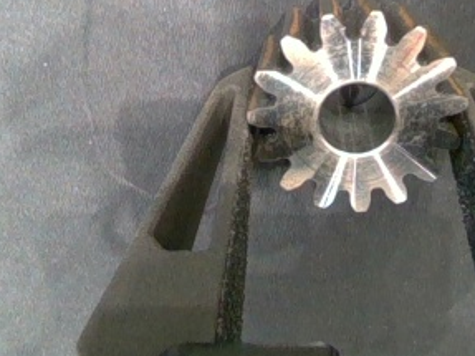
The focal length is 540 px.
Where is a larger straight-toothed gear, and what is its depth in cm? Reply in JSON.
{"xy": [350, 60], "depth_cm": 10.2}
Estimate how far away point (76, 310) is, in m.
0.154
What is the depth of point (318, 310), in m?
0.151
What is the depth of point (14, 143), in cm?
13.4
